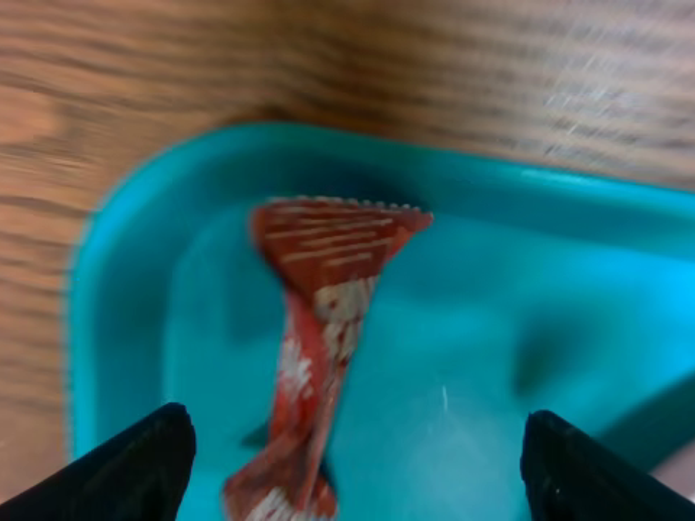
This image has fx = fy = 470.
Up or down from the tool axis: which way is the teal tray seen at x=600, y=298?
Up
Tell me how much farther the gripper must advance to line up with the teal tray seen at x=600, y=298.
0.013 m
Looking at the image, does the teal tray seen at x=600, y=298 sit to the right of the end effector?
Yes
